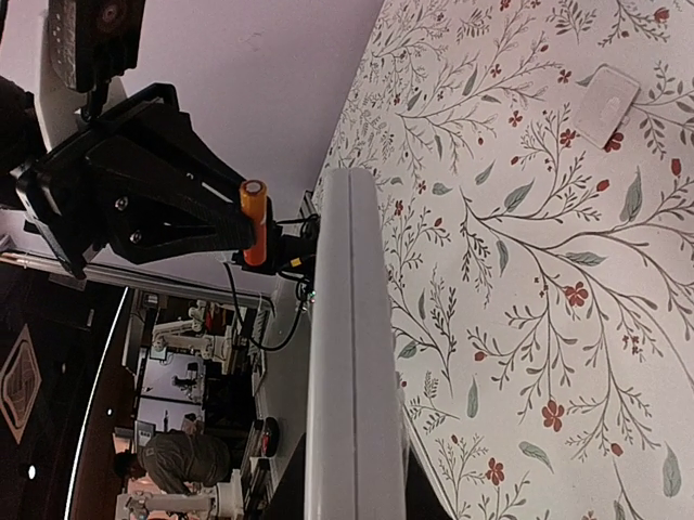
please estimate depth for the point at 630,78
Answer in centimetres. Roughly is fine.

16 cm

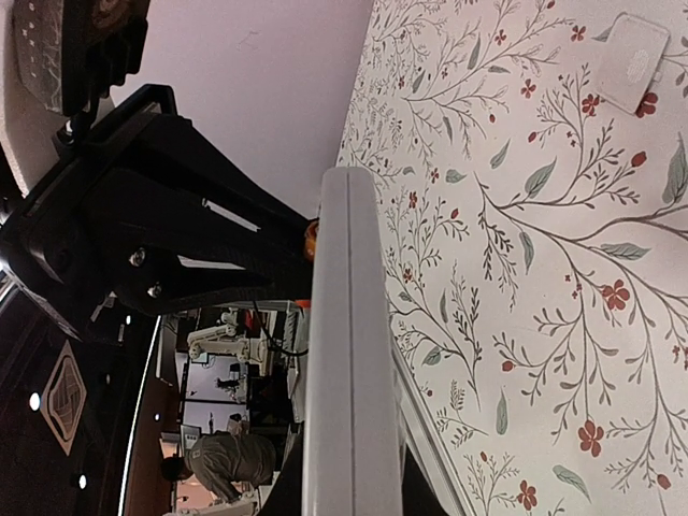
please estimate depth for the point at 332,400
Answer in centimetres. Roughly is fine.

6 cm

